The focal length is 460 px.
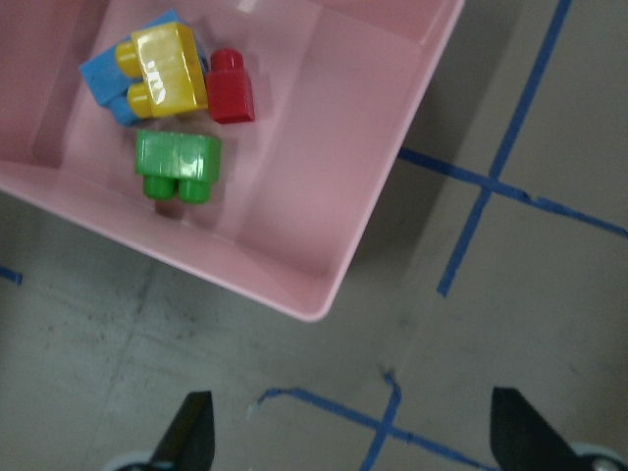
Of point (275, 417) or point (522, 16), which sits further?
point (275, 417)

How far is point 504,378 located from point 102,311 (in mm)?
372

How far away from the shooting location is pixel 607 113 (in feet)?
1.212

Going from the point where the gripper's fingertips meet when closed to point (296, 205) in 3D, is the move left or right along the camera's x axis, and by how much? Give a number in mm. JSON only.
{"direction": "left", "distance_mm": 28}

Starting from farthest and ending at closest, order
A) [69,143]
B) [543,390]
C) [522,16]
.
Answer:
[69,143], [543,390], [522,16]

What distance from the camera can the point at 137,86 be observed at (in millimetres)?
362

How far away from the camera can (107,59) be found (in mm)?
364

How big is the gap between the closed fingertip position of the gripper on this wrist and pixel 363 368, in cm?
25.7

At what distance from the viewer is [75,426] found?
442 millimetres

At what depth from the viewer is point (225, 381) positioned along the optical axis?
1.387 ft

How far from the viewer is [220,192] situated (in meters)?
0.408

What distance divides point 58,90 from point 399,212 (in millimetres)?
326

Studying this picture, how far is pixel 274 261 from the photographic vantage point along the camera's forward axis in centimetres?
40.3

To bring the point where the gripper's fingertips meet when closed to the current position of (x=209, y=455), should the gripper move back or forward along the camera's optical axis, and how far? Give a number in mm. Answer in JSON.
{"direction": "back", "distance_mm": 18}

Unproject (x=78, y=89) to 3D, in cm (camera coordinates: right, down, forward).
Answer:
(-21.5, -13.4, 41.3)

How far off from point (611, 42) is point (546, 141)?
92 millimetres

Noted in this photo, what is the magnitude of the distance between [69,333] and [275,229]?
0.225 metres

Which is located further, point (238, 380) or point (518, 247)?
point (238, 380)

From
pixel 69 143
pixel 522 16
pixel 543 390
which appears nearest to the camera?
pixel 522 16

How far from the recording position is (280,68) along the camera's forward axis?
0.392 meters

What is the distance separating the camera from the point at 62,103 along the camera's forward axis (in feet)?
1.358

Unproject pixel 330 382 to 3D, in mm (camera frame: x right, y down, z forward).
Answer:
(14, 132, 413)

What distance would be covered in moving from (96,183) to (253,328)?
198 millimetres

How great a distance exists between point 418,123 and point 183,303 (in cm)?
26.5

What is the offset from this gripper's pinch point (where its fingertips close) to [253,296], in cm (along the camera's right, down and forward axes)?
(-5.4, -1.7, 14.7)

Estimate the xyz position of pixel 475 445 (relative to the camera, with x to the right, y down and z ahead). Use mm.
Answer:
(143, 186, 405)
